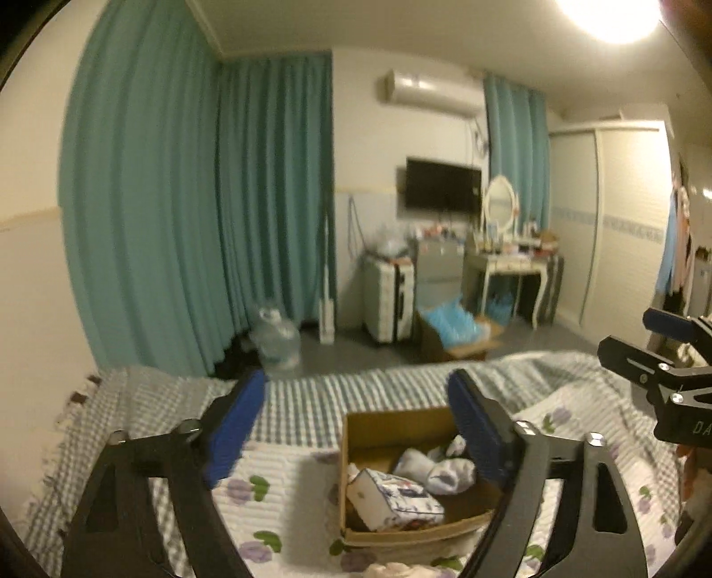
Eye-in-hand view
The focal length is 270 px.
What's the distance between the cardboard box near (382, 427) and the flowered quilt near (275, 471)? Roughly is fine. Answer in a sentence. The vector from the cardboard box near (382, 427) to the flowered quilt near (275, 471) has a length of 0.2 m.
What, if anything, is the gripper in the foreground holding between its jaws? Nothing; the jaws are open.
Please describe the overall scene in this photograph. The photograph shows a bedroom with teal curtains, a wall-mounted television, an air conditioner and a white dressing table with an oval mirror. In the foreground, an open cardboard box containing a few items rests on a bed with a floral and checked covering. Dark gripper jaws with blue pads extend into the view from below.
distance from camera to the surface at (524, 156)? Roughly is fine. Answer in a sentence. From the lens, the surface at (524, 156) is about 2.0 m away.
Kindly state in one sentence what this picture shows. The picture shows a gripper's view of an open cardboard box on a flower-patterned bed in a furnished bedroom.
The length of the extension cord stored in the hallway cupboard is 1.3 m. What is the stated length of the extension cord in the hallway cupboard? The extension cord is stated to be 1.3 m long.
